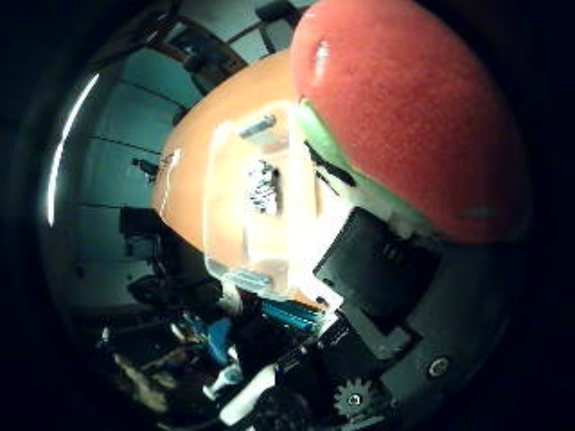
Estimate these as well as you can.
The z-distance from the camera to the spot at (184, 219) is 32.9 in.
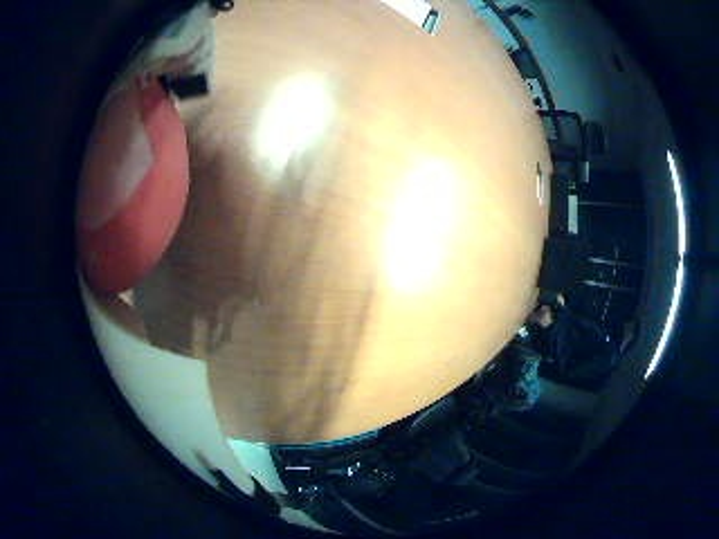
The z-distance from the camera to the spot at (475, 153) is 7.8 in.
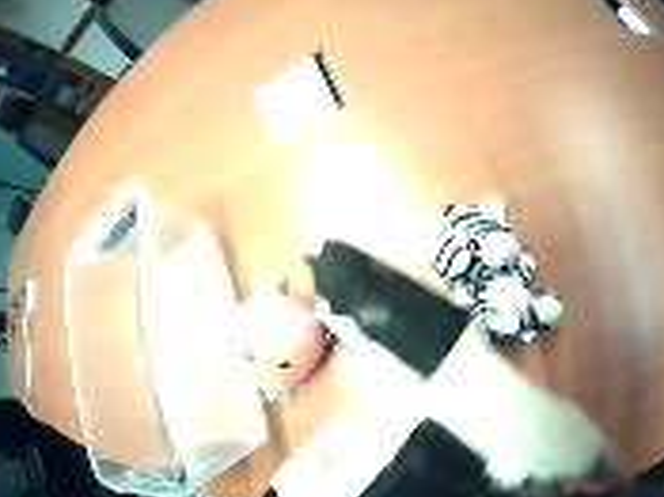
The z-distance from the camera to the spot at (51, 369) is 28.5 in.
